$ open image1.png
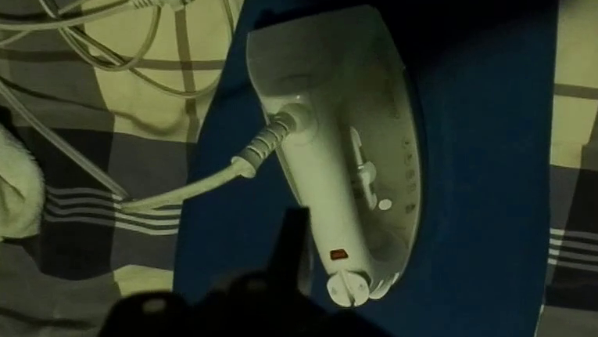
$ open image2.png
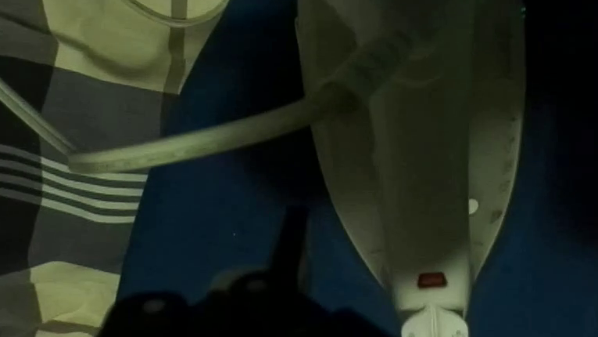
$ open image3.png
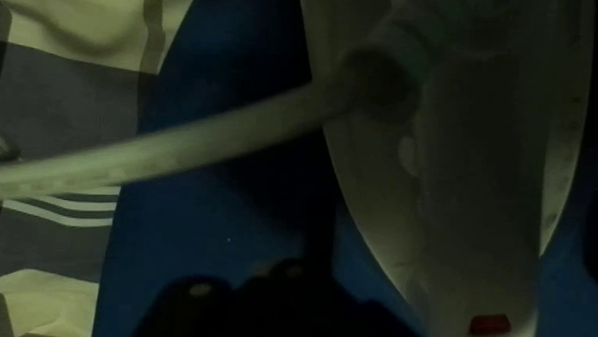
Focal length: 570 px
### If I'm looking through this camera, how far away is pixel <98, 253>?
35.0 centimeters

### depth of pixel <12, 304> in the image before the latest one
44.0 centimeters

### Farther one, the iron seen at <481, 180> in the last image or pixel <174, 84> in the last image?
pixel <174, 84> in the last image

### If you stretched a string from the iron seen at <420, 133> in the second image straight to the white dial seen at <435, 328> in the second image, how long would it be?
8.1 centimeters

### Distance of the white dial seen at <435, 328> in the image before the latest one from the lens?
21.9 centimeters

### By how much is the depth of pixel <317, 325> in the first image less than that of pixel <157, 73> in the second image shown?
25.6 centimeters

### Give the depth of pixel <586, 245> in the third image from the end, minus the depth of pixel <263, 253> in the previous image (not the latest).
10.4 centimeters

